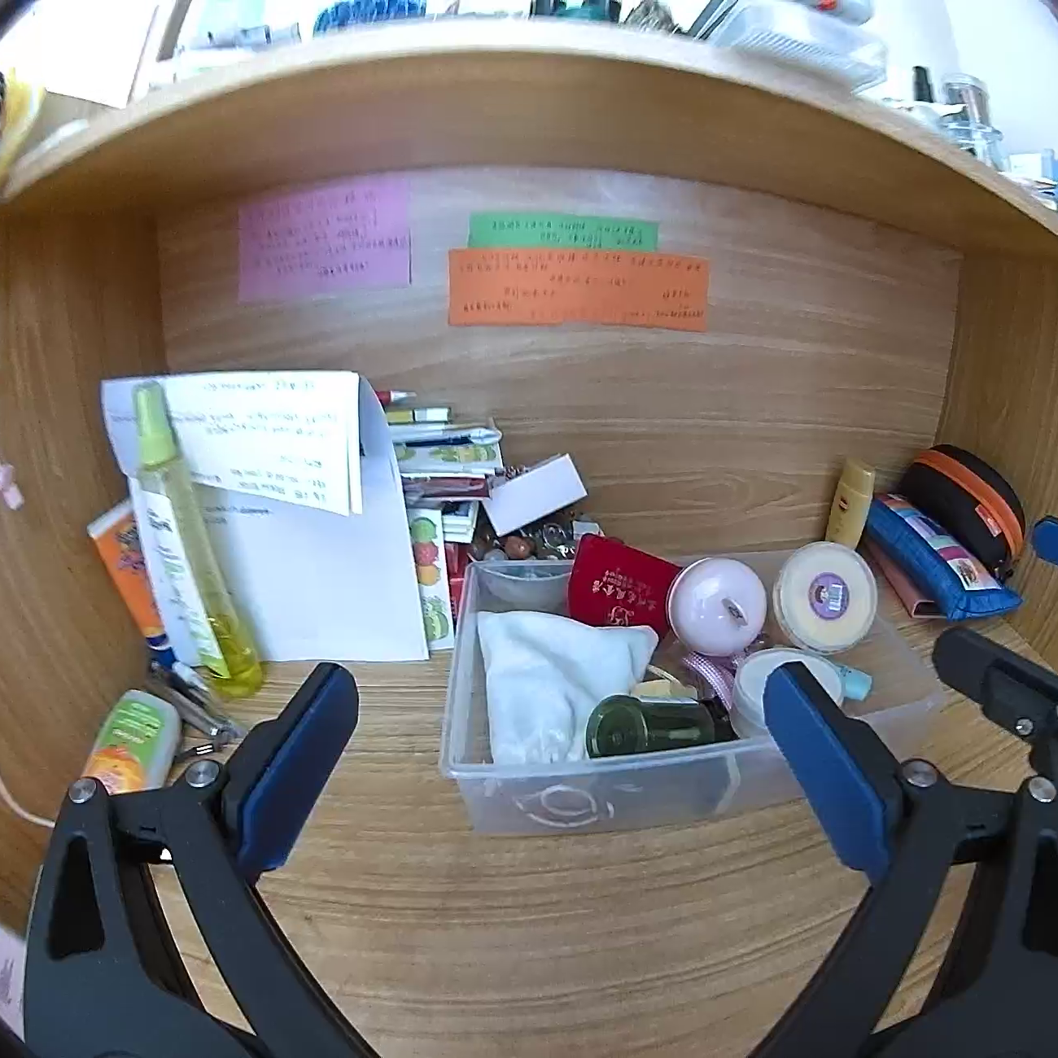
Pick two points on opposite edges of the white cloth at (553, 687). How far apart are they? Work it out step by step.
Real size: about 8.0 cm
Endpoints: (487, 687), (631, 687)
Size in the image = 631 - 487 = 144 px
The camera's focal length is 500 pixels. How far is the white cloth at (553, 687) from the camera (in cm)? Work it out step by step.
Distance from the camera = focal length * real size / size in the image = 500 * 8.0 / 144 = 27.8 cm
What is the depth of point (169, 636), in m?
0.287
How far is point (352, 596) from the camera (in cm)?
31.3
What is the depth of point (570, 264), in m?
0.350
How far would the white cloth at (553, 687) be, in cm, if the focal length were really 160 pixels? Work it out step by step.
Distance from the camera = focal length * real size / size in the image = 160 * 8.0 / 144 = 8.9 cm
